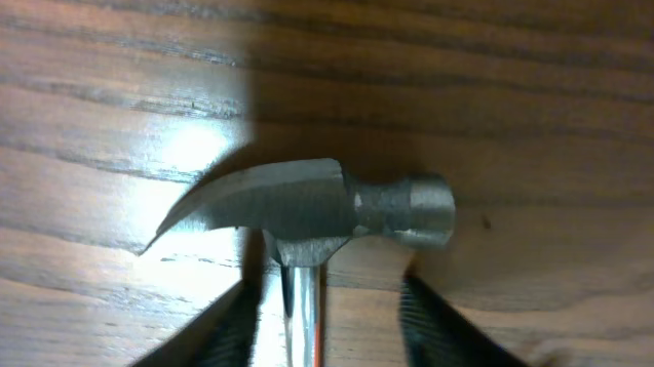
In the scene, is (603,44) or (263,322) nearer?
(603,44)

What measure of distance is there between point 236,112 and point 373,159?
3.3cm

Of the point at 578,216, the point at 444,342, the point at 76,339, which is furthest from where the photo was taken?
the point at 76,339

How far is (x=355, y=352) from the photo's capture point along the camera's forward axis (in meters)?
0.112

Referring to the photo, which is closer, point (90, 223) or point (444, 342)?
point (444, 342)

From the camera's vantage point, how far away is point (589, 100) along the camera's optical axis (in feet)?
0.235

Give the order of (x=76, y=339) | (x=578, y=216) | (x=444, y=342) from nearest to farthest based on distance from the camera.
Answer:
(x=444, y=342) < (x=578, y=216) < (x=76, y=339)

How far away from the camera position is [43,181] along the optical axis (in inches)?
3.17

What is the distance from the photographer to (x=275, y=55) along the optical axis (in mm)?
67

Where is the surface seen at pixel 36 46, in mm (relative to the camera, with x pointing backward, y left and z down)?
(-66, 58, -28)

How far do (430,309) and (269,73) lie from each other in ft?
0.199

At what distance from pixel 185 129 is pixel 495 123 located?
6.9cm

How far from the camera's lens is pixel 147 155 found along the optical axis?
0.077 m

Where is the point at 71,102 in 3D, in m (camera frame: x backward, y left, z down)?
(-0.071, 0.056, -0.018)

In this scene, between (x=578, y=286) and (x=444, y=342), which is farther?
(x=578, y=286)

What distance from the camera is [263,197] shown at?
0.226 ft

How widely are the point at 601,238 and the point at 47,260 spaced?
0.501 feet

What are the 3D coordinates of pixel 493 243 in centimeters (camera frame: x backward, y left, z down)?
(-9.0, -4.5, 1.6)

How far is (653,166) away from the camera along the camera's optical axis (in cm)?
7.9

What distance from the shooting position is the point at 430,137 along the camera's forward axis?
7.6 cm

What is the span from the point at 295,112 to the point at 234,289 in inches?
1.81

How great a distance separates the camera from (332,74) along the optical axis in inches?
2.72

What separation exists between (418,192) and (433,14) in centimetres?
3.5
